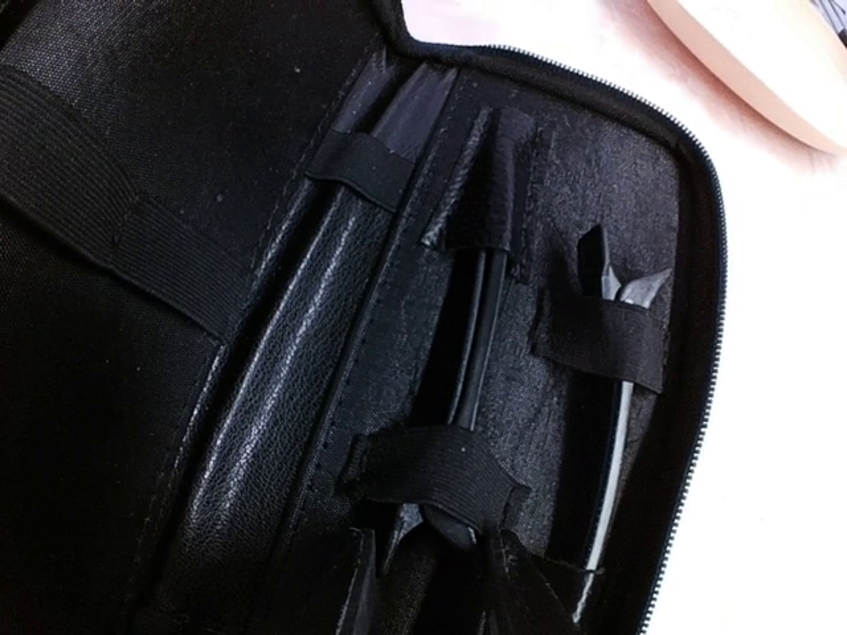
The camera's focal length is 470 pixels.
[INFO] measured fingertip distance to the black hair clip seen at (479, 319): 55 millimeters.
